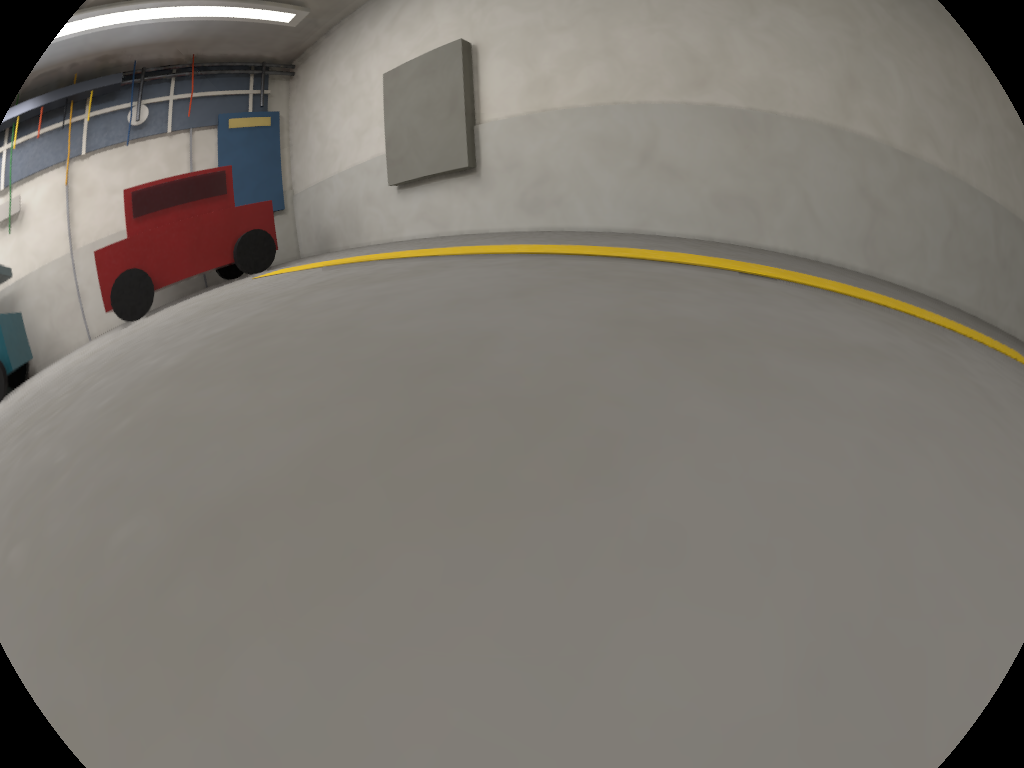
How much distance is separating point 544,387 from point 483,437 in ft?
0.182

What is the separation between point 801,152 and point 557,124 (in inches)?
70.60

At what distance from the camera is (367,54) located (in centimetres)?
239.7

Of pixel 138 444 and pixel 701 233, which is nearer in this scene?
pixel 138 444

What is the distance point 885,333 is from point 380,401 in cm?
61.7

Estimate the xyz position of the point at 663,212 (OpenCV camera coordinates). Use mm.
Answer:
(1059, -1199, 2054)

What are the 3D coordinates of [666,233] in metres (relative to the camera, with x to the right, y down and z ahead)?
(1.088, -1.060, 2.112)

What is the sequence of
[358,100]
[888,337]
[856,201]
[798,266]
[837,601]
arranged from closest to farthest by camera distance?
[837,601]
[888,337]
[798,266]
[856,201]
[358,100]

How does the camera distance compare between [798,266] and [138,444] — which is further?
[798,266]

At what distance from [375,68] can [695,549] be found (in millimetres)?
4521

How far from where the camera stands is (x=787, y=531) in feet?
0.285

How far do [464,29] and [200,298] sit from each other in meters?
3.099

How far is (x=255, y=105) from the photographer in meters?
2.745

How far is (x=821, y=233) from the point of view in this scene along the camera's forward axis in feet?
4.947

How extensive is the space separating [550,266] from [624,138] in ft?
6.927

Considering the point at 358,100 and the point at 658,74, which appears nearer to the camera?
the point at 658,74

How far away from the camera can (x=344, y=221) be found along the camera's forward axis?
11.721ft

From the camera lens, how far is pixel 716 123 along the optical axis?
156.1cm

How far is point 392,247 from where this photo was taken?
205.9 cm

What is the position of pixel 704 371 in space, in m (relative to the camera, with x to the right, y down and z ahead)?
(0.126, -0.008, 0.202)

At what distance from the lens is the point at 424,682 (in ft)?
0.198

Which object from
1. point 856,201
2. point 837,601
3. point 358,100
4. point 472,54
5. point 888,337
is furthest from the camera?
point 358,100

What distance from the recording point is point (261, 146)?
310.0 centimetres
